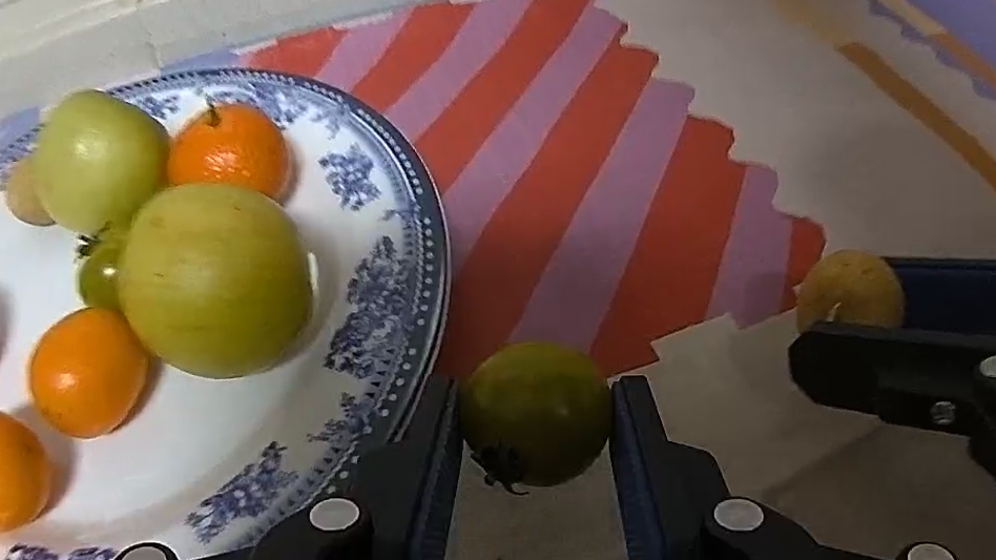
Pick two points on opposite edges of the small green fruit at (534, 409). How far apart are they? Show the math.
Actual span: about 2.7 cm
Opposite edges: (531, 343), (539, 488)
Apparent span = sqrt((539 - 531)^2 + (488 - 343)^2) = 145 px
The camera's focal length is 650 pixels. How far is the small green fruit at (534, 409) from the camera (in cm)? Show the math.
Distance = focal length * actual span / apparent span = 650 * 2.7 / 145 = 12.1 cm
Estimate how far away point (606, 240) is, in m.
0.20
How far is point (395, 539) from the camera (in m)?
0.08
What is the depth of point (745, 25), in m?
0.29
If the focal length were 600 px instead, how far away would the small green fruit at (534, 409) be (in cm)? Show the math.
Distance = focal length * actual span / apparent span = 600 * 2.7 / 145 = 11.2 cm
